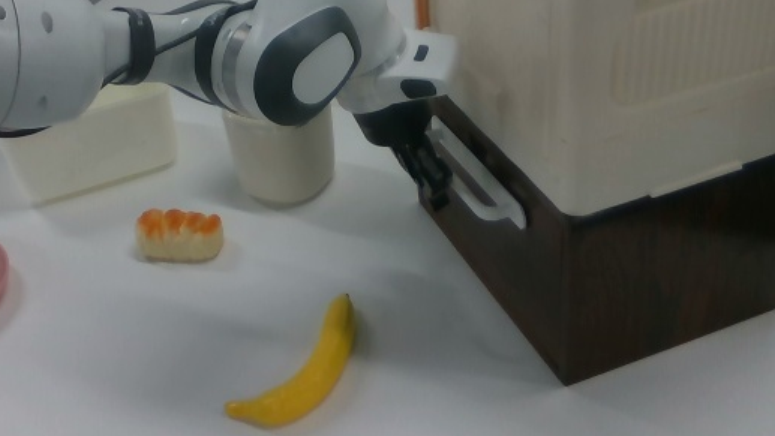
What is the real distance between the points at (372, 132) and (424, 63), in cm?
9.9
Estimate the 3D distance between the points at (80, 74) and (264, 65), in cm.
17.6
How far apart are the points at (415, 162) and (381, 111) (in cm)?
7.2
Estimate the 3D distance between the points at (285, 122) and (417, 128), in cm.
16.9
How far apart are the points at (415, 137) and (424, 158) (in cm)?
2.6
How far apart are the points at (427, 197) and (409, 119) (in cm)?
13.2
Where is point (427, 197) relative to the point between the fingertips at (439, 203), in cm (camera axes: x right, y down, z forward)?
-1.6, -0.8, -2.0
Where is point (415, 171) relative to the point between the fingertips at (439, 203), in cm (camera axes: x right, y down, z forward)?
-3.3, -3.6, -5.3
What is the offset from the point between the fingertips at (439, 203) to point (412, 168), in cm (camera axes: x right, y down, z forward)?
-3.8, -3.9, -6.2
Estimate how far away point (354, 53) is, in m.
0.785
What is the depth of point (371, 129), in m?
0.892
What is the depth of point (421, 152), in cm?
90.6
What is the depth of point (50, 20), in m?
0.606
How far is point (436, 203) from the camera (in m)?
0.980
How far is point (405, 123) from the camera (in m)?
0.882
